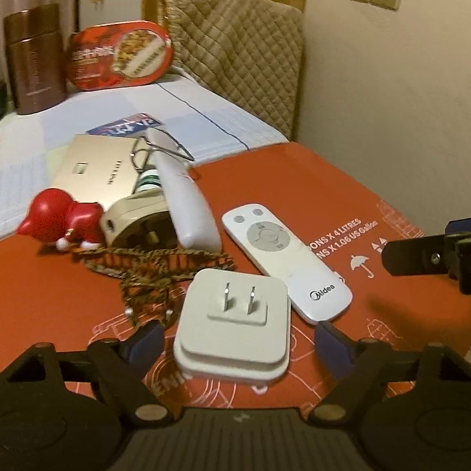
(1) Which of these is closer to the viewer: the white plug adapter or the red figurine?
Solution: the white plug adapter
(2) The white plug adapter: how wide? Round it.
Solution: 0.06 m
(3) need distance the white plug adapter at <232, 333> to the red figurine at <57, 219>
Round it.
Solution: 0.15 m
